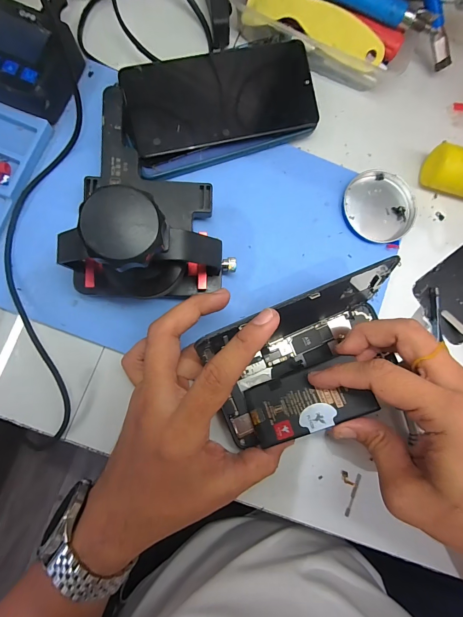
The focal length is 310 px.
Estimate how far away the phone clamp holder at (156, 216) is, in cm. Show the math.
Edge pixels: (117, 85), (117, 297)
Actual span parallel to the image plane ≈ 14.5 cm
Span in the image = 297 - 85 = 212 px
Depth = focal length × actual span / span in the image = 310 × 14.5 / 212 = 21.2 cm
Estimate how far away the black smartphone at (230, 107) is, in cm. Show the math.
Edge pixels: (125, 116), (312, 82)
Actual span parallel to the image plane ≈ 16.1 cm
Span in the image = √((312 - 125)² + (116 - 82)²) = 190 px
Depth = focal length × actual span / span in the image = 310 × 16.1 / 190 = 26.3 cm
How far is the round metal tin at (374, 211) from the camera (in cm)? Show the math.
Edge pixels: (379, 170), (379, 244)
Actual span parallel to the image plane ≈ 6.6 cm
Span in the image = 244 - 170 = 74 px
Depth = focal length × actual span / span in the image = 310 × 6.6 / 74 = 27.6 cm
